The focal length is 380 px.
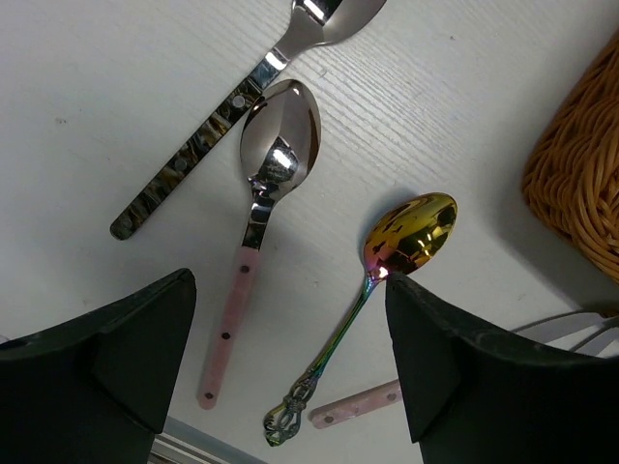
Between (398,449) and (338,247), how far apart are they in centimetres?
16.7

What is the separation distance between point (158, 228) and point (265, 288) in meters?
0.07

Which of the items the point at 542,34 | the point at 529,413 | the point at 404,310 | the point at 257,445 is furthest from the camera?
the point at 257,445

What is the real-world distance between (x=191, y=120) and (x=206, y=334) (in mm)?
132

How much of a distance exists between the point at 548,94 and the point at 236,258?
0.21m

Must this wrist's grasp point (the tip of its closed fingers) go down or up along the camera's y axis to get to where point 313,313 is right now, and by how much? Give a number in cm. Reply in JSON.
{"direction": "down", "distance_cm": 3.4}

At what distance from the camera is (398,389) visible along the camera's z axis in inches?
10.37

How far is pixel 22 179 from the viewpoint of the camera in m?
0.21

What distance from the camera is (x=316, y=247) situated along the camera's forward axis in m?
0.23

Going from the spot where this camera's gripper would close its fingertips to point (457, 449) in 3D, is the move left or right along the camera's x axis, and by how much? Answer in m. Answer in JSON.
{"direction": "right", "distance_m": 0.039}

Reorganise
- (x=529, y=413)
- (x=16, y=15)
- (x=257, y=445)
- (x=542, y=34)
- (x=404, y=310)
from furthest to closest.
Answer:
(x=257, y=445) → (x=542, y=34) → (x=16, y=15) → (x=404, y=310) → (x=529, y=413)

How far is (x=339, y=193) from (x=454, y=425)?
6.38 inches

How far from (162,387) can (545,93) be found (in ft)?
0.83

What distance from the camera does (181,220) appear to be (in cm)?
22.3

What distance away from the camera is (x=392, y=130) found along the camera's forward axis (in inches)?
8.71

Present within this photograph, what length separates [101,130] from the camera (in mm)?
206

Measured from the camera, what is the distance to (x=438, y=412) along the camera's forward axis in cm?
8.9

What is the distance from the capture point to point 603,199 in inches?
6.96

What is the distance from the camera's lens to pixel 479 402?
0.224 feet

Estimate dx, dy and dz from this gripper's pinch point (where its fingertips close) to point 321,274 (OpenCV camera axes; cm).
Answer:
(1.8, 0.7, 9.0)

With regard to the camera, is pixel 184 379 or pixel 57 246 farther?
pixel 184 379

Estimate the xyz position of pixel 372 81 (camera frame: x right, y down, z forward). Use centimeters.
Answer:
(4.0, -8.7, 21.3)

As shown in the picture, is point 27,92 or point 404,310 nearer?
point 404,310

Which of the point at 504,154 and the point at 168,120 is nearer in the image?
the point at 168,120

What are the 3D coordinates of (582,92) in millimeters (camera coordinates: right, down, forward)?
(161, -82, 216)

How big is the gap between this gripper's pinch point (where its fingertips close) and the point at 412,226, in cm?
9.2

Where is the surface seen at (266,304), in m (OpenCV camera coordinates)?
(-0.023, 0.043, 0.242)
